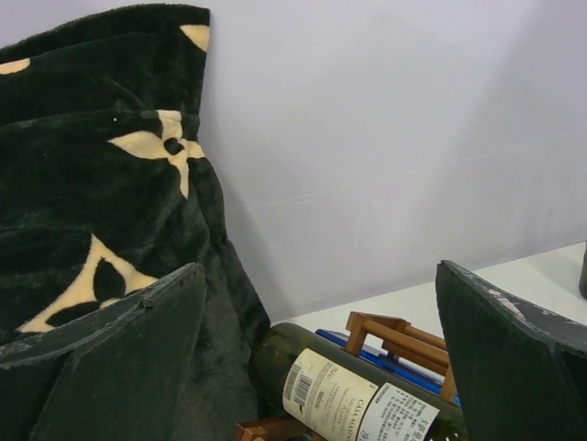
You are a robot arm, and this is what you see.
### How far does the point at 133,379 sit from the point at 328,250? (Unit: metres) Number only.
0.657

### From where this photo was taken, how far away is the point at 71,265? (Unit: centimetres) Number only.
40.3

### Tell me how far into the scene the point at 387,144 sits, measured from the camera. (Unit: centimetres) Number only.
67.2

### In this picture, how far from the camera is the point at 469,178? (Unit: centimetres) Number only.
71.8

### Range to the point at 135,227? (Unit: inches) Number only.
17.0

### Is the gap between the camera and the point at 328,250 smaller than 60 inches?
yes

